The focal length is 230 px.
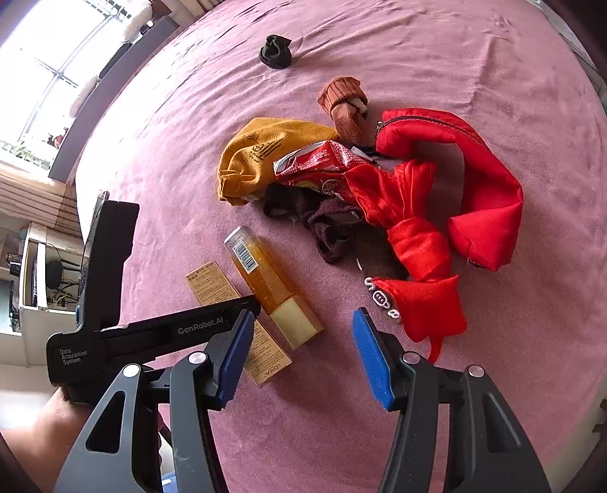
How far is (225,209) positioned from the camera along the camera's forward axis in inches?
10.01

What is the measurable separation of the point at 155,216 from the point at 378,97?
14.12 inches

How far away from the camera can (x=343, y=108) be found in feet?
0.624

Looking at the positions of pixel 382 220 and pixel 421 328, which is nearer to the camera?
pixel 421 328

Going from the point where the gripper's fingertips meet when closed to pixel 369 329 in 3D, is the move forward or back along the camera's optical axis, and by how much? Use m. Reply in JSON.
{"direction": "back", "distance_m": 0.029}

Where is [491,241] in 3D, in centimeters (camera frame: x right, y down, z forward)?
(10.5, -0.7, 9.7)

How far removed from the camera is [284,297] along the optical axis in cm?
18.3

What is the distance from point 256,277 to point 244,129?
193 millimetres

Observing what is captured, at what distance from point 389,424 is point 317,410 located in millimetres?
66

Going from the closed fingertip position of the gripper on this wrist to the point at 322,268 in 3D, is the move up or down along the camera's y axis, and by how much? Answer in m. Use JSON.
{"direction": "up", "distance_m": 0.025}

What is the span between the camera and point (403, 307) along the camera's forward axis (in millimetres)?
109

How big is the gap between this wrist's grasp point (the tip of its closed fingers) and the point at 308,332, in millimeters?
47

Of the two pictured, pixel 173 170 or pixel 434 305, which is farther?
pixel 173 170

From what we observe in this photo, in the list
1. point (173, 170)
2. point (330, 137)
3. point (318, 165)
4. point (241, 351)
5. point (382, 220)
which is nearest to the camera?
point (241, 351)

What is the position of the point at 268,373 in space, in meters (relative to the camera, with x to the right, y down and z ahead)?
(-0.026, 0.091, 0.161)

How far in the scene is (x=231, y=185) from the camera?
0.644 feet

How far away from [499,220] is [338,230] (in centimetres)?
11.5

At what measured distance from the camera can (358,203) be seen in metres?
0.167

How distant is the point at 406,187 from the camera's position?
145mm

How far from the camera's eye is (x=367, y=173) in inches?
6.39

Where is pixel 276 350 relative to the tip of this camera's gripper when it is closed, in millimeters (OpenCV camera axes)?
(-21, 36, 37)

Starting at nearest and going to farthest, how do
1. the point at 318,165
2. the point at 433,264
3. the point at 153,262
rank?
the point at 433,264, the point at 318,165, the point at 153,262

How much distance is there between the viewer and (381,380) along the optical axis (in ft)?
0.244

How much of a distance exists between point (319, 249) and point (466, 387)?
0.502ft

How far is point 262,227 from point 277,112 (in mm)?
162

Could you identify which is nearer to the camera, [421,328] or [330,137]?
[421,328]

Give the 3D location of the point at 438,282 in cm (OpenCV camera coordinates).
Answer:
(7.8, 1.6, 11.6)
